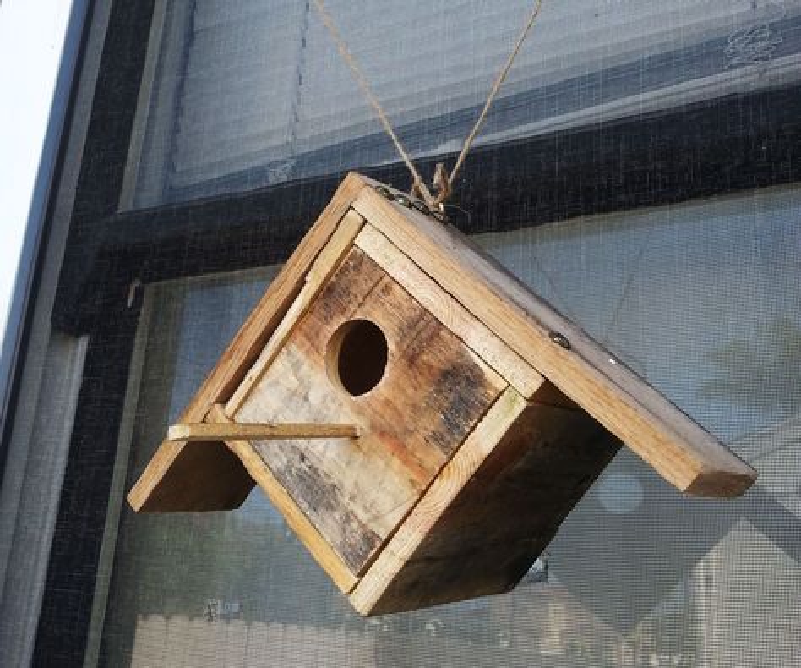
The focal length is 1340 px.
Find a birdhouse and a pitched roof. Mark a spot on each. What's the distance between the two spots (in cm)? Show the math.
Birdhouse: pixel (418, 413), depth: about 62.9 cm
Pitched roof: pixel (499, 317), depth: about 60.8 cm
Gap across the image: about 5.8 cm
Depth gap = 62.9 - 60.8 = 2.1 cm
Total distance = sqrt(gap across the image^2 + depth gap^2) = sqrt(5.8^2 + 2.1^2) = 6.2 cm
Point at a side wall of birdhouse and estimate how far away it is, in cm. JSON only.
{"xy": [490, 506], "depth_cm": 65.0}
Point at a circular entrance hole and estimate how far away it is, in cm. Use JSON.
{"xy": [357, 355], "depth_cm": 73.1}
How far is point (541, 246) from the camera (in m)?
0.958
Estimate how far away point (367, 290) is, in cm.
66.0
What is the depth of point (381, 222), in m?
0.655
